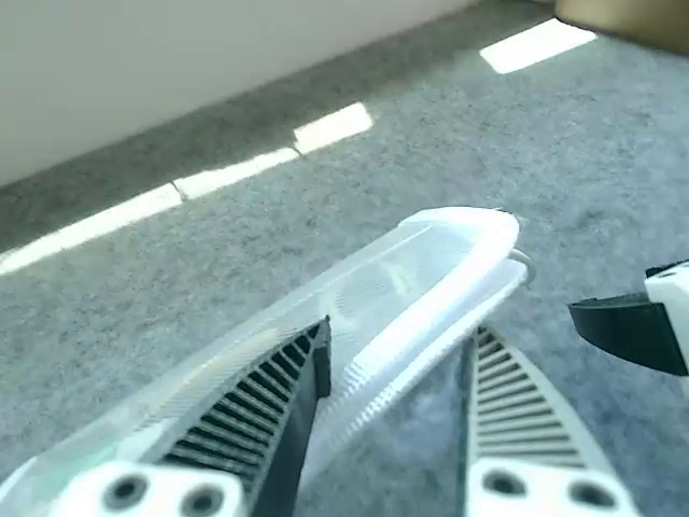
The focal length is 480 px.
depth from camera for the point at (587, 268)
27.6 centimeters
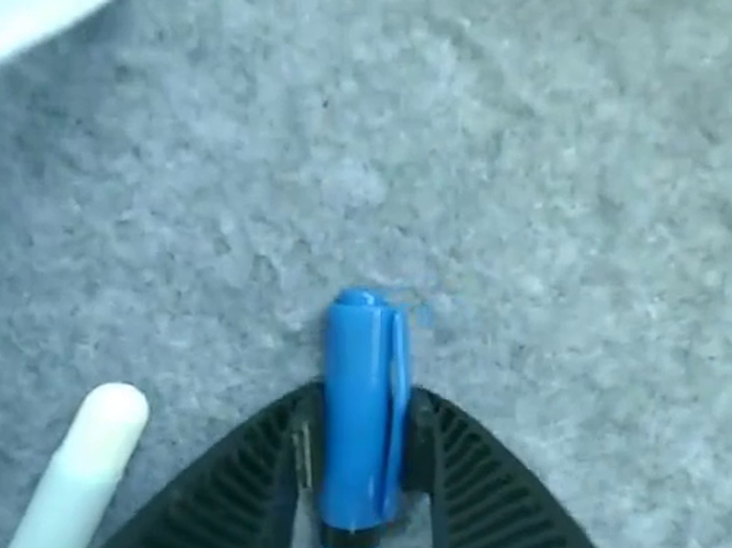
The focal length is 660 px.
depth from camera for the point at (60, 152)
12.1 centimeters
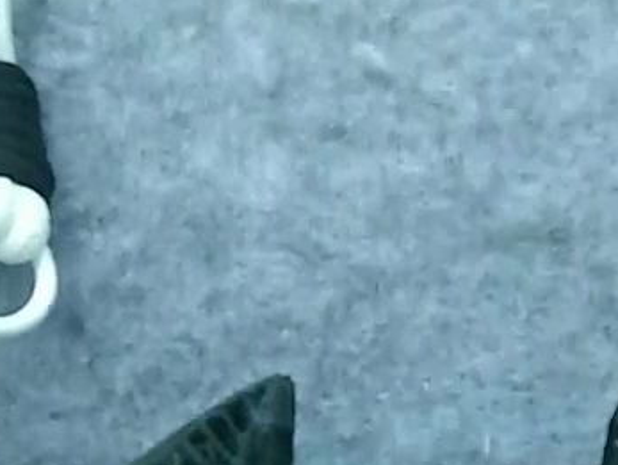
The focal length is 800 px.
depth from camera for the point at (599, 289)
13.0 centimeters
